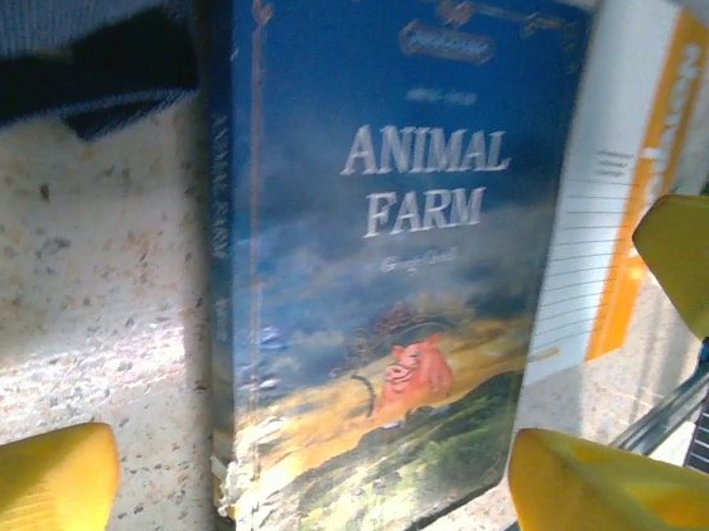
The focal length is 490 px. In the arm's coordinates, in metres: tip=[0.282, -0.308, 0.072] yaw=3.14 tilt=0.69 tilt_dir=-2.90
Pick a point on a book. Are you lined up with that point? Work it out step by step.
Book: at (390, 109)
Going straight down, the gripper lands at: (184, 347)
Offset right in the image ≈ 0.060 m
Offset up in the image ≈ 0.062 m
Image right, in the arm's axes = (cos(yaw), sin(yaw)) = (cos(3.14), sin(3.14)) = (-1.000, 0.002)
Image up, in the arm's axes = (-sin(yaw), cos(yaw)) = (-0.002, -1.000)
Move = offset right × image right + offset up × image up = 0.060 × (-1.000, 0.002) + 0.062 × (-0.002, -1.000) = (-0.060, -0.062) m
Target = tip + move = (0.282, -0.308) + (-0.060, -0.062) = (0.222, -0.370) m
Distance to move = √((-0.060)² + (-0.062)²) = 0.086 m
Lined up (within 0.02 m)? 0.086 ≥ 0.02, so no
